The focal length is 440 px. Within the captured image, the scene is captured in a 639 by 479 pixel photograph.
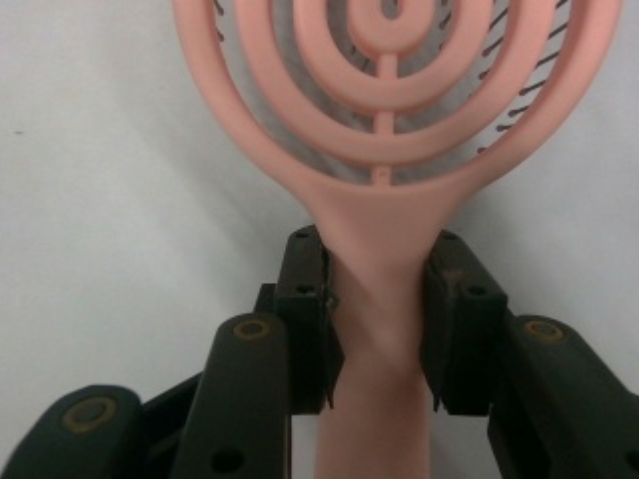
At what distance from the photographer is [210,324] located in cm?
10.8

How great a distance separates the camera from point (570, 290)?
0.388 feet

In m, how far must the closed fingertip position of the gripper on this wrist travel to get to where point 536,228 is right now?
0.049

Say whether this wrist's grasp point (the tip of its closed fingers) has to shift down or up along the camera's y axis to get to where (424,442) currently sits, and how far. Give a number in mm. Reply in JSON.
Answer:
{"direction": "down", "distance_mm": 34}

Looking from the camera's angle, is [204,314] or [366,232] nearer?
[366,232]

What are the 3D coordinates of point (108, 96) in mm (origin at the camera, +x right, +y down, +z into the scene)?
(-50, -34, 104)

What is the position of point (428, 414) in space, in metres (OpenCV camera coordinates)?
(0.022, 0.035, 0.087)

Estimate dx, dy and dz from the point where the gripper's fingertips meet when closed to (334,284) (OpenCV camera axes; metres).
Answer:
(-0.009, 0.002, -0.034)

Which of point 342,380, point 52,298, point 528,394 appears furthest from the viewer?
point 52,298

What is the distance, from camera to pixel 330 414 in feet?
0.282

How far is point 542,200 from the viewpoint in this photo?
0.117 m

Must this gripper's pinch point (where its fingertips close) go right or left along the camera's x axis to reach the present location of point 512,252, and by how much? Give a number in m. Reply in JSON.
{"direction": "right", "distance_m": 0.041}

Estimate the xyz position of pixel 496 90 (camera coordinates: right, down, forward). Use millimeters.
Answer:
(27, -23, 66)

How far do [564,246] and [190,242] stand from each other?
0.327ft

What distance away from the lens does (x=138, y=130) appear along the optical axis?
105 mm

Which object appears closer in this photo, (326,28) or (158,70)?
(326,28)

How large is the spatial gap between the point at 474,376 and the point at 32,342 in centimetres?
9.9

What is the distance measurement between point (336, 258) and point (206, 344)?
0.050m

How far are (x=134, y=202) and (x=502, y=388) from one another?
0.088 meters

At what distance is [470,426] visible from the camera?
0.116m

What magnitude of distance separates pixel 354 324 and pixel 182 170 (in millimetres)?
58

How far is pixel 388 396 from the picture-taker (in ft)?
0.267

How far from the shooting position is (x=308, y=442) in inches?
4.00

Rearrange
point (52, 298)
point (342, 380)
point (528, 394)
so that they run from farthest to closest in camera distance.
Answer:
point (52, 298) > point (342, 380) > point (528, 394)

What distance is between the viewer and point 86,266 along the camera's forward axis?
10.4 centimetres
